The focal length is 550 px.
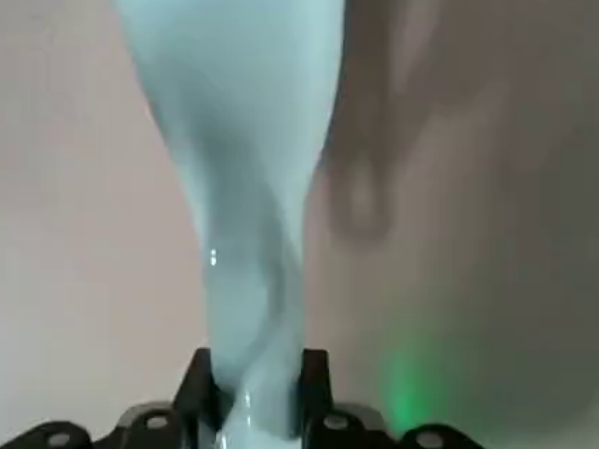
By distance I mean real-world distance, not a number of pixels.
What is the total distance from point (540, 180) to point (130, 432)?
0.521 feet

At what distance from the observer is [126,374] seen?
395 millimetres

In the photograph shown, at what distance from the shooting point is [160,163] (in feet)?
0.69

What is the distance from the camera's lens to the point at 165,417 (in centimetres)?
11.2

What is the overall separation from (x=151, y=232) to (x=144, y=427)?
0.15 metres

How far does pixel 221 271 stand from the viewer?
11.7cm

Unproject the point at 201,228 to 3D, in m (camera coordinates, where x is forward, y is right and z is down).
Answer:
(0.116, -0.021, 0.001)

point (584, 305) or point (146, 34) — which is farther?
point (584, 305)

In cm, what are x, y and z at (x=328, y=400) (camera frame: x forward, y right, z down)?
(12.2, 0.6, 3.8)

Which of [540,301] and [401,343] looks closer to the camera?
[540,301]

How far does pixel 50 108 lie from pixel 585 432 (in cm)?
40.3

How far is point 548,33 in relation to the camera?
149 mm

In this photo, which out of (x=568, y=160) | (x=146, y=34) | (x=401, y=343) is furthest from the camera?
(x=401, y=343)

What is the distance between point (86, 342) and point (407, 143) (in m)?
0.26

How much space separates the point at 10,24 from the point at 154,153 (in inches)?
2.51

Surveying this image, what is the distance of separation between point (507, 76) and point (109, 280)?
21.7 cm

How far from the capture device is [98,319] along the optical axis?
0.33 m

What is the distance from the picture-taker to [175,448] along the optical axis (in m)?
0.10

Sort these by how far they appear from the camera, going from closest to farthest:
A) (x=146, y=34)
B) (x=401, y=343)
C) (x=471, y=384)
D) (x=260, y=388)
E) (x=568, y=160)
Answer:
1. (x=146, y=34)
2. (x=260, y=388)
3. (x=568, y=160)
4. (x=401, y=343)
5. (x=471, y=384)

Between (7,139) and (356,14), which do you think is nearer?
(356,14)

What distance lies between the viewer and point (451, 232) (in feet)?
0.74

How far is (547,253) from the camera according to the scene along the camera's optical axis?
0.757 feet

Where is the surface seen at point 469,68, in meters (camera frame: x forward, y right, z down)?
(0.161, 0.051, -0.046)
